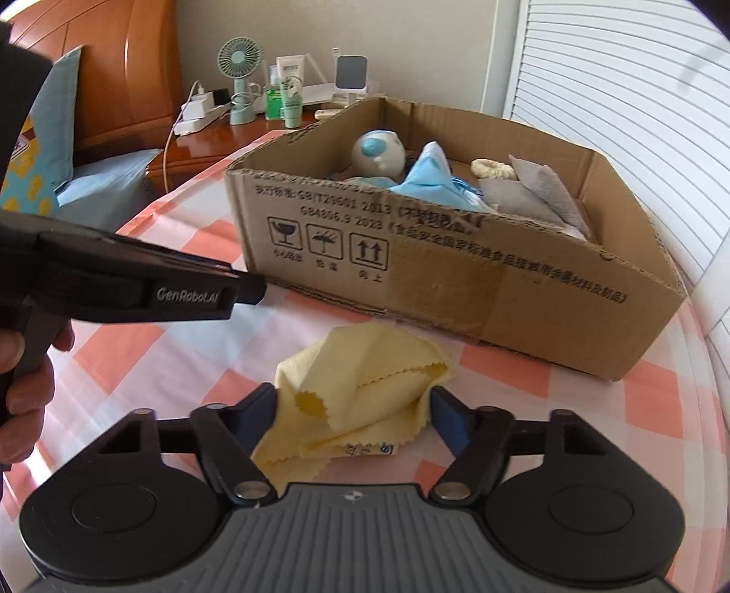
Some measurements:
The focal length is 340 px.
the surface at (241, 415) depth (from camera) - 96 mm
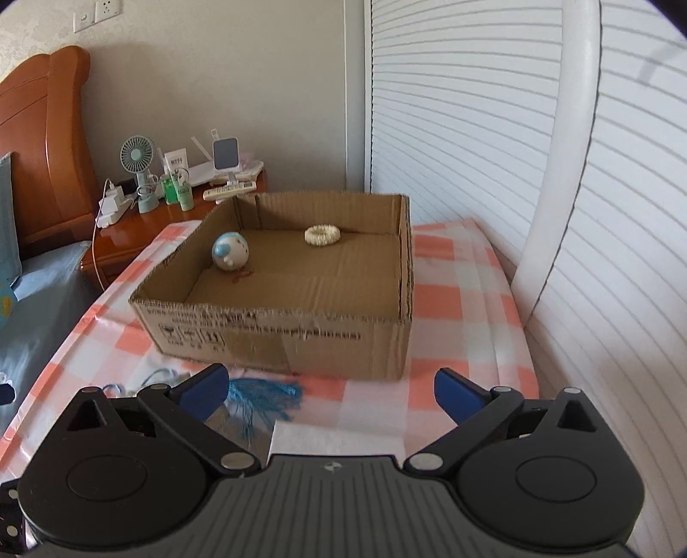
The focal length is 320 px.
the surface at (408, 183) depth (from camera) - 739 mm
